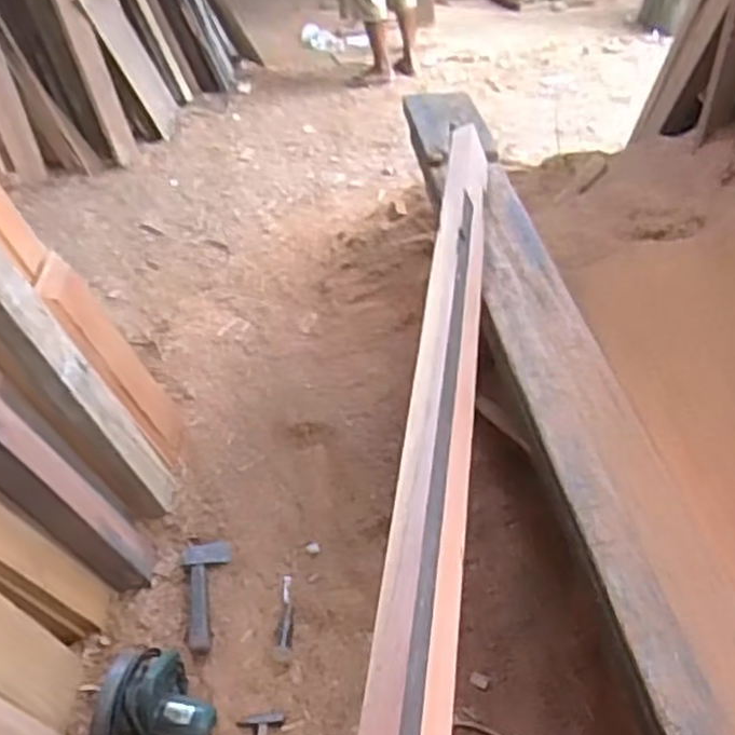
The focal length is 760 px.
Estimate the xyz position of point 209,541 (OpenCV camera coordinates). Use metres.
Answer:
(-0.388, 0.462, 1.995)

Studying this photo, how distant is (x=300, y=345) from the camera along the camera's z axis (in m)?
2.620

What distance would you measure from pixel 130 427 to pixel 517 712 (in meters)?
1.170

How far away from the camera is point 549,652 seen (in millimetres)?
1552

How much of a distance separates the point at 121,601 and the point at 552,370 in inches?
46.85

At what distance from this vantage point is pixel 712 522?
1091 millimetres

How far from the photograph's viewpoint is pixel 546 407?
1270 millimetres

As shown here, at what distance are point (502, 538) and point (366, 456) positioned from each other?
0.530 meters

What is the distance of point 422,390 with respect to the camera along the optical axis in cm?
114.4

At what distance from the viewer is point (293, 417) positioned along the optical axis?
231.1cm

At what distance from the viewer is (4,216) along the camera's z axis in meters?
1.939

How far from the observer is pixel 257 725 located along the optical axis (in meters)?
1.538

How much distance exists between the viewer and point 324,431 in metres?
2.234

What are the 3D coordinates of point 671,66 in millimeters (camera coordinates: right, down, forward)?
(981, -923, 2511)

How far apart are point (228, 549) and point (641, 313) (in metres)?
1.163

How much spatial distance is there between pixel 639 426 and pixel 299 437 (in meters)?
1.237

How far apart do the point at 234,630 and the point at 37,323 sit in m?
0.781

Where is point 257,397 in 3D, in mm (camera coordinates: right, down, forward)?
(-318, 123, 2481)
